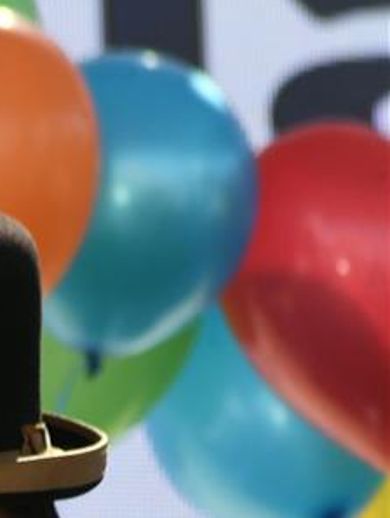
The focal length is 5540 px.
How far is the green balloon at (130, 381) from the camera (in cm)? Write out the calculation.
Endpoints: (42, 350), (191, 350)
Real span ≈ 27.4 cm
Apparent span = 191 - 42 = 149 px
Depth = focal length * real span / apparent span = 5540 * 27.4 / 149 = 1018.8 cm
